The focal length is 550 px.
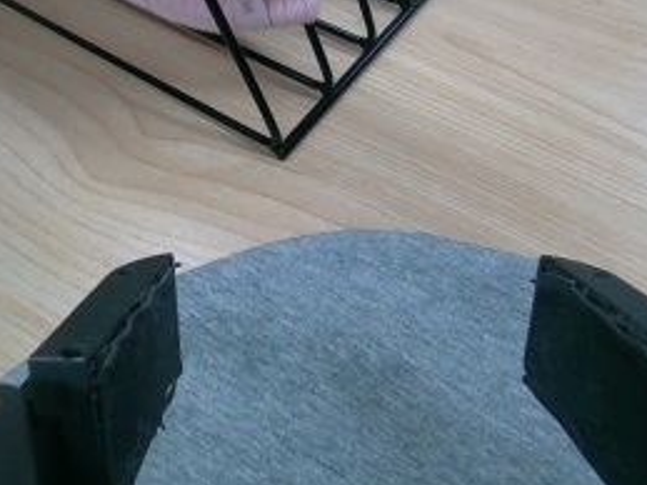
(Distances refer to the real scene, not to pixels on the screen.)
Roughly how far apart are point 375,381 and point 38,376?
99 mm

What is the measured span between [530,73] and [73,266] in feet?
0.60

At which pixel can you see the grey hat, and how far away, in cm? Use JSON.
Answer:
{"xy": [340, 378], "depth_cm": 14.8}

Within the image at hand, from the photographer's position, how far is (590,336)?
0.254 feet

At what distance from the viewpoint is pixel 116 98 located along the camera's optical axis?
0.20 metres

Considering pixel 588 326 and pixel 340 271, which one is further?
pixel 340 271

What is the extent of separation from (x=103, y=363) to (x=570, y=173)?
6.85 inches

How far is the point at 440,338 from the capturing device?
15.5 centimetres

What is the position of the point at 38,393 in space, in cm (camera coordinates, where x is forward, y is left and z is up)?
(6.5, 3.5, -1.9)

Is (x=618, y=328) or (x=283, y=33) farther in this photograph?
(x=283, y=33)

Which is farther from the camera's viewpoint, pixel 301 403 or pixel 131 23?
pixel 131 23

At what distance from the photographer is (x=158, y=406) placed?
8.6 cm

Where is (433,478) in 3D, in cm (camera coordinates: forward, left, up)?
(13.7, -2.8, -6.0)

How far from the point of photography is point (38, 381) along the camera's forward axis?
0.07m

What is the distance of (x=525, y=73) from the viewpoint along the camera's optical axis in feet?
0.71

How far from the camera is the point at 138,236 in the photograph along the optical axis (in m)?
0.17

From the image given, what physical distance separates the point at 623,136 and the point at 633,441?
163 mm

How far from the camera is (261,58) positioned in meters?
0.21
